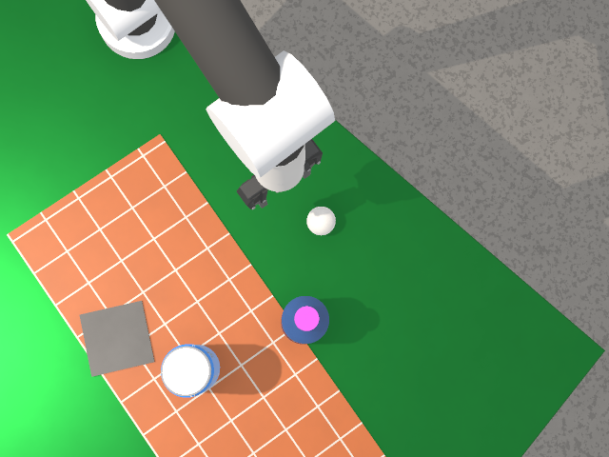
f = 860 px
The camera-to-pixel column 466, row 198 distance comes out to 208.5 cm.
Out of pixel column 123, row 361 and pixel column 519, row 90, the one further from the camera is pixel column 519, row 90.
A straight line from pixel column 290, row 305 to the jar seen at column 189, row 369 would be 15.1 cm long.
